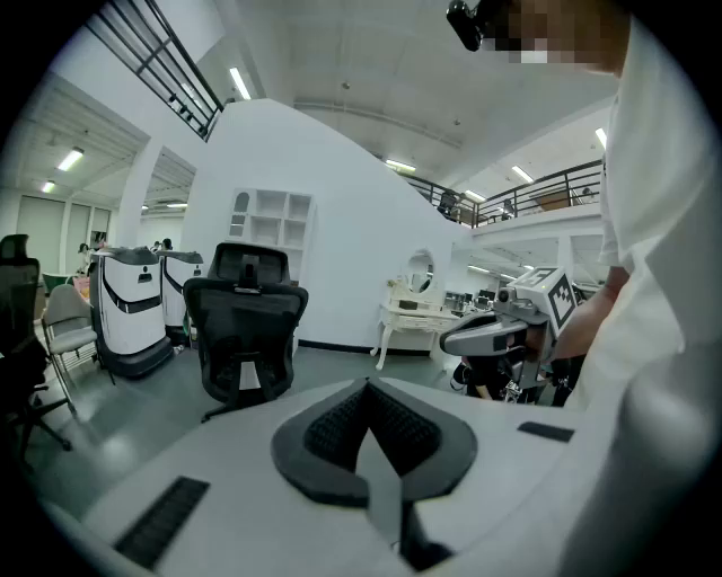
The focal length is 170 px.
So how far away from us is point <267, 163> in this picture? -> Approx. 173.7 cm
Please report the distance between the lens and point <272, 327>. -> Approx. 70.2 cm
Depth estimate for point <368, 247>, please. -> Approx. 214.7 cm
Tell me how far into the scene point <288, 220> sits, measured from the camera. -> Approx. 177.9 cm
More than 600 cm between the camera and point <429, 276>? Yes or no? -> No
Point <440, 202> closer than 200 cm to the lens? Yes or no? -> No
